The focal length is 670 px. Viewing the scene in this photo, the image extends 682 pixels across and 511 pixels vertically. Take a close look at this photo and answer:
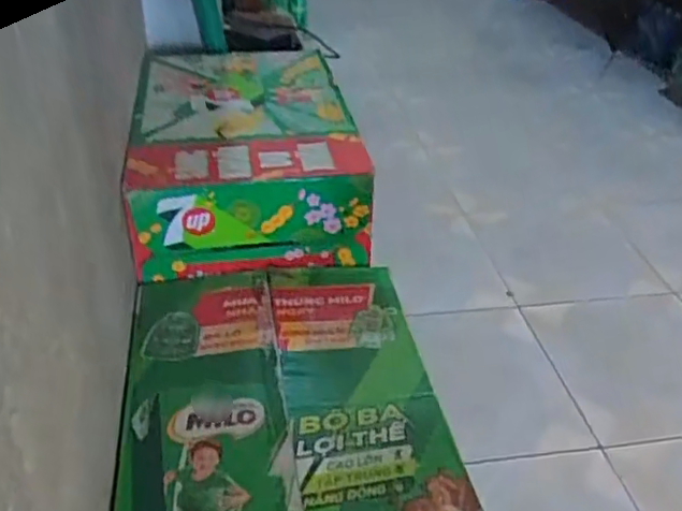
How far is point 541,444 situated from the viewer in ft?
4.411

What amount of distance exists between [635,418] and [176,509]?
120.6cm

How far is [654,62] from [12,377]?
2.697 meters

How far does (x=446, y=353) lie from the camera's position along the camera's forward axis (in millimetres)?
1434

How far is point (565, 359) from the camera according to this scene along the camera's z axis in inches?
57.50

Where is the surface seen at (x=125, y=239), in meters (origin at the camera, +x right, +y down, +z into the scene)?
(-0.201, -0.015, 0.622)

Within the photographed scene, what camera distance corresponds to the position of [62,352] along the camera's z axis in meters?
0.360

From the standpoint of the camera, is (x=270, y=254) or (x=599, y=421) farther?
(x=599, y=421)

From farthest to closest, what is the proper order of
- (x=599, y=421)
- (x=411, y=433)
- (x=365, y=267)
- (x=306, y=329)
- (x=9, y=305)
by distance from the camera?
1. (x=599, y=421)
2. (x=365, y=267)
3. (x=306, y=329)
4. (x=411, y=433)
5. (x=9, y=305)

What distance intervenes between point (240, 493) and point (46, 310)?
20.2 cm

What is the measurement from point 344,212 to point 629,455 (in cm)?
87.3

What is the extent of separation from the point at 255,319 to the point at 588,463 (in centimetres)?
82.6

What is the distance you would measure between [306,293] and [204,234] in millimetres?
114

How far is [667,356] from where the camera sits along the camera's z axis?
1.478m

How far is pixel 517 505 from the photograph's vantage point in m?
1.122

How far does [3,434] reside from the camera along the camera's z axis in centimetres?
26.8

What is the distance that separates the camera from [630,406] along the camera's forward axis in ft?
4.646

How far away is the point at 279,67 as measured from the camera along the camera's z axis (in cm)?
82.0

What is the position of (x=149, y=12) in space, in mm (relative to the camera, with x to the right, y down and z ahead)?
(-270, -344, 942)

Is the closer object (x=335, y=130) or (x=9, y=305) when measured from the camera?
(x=9, y=305)

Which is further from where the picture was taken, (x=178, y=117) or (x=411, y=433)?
(x=178, y=117)

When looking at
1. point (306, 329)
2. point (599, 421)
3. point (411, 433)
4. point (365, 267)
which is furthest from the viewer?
point (599, 421)

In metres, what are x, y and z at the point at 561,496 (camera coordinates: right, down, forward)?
(0.374, 0.410, 1.133)
